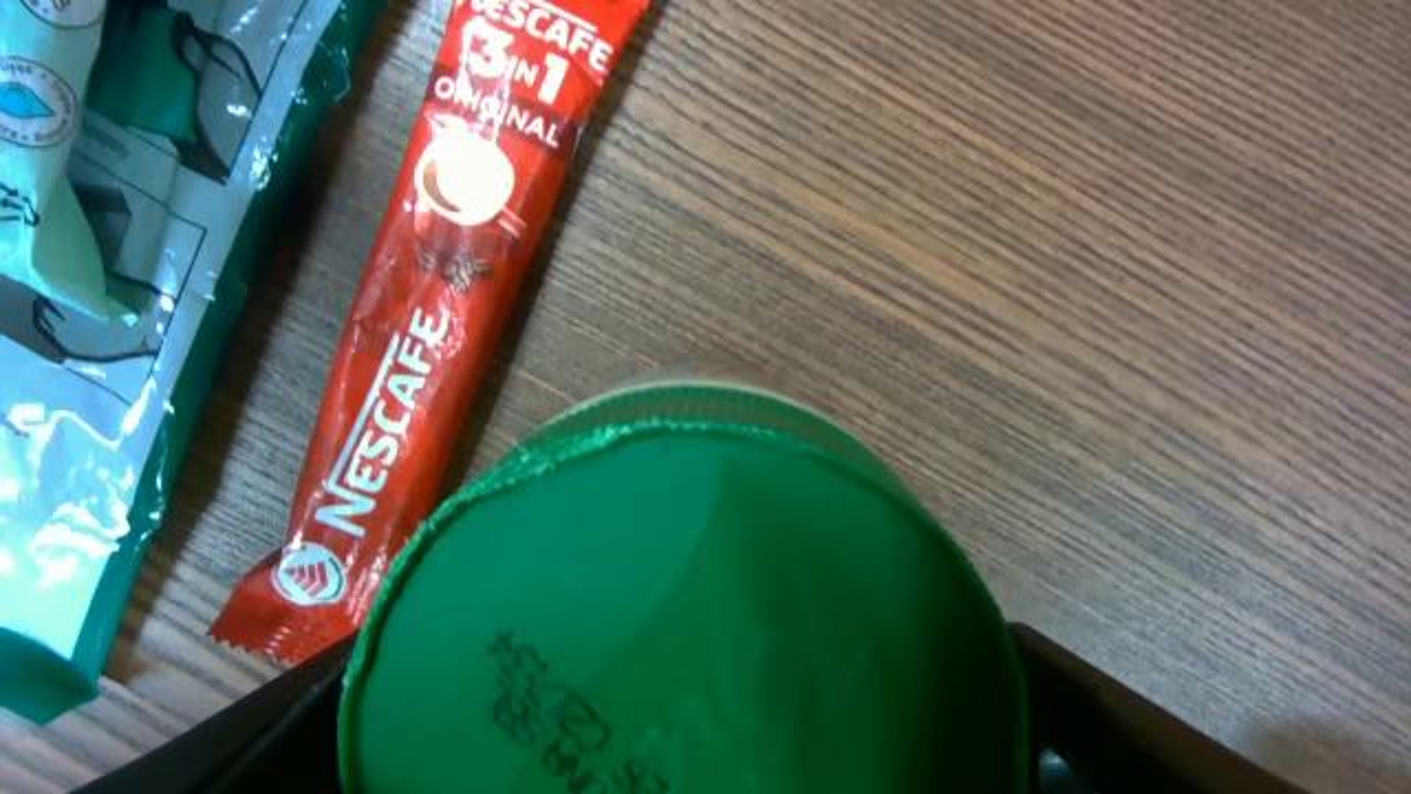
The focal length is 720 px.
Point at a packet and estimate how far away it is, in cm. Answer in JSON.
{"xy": [525, 58], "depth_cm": 13.1}
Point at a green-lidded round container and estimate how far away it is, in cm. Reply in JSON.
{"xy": [688, 616], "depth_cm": 6.6}
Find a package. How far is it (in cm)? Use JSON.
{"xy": [217, 84], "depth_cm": 13.0}
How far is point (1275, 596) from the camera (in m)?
0.147
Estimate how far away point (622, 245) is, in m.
0.144
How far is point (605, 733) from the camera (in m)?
0.065
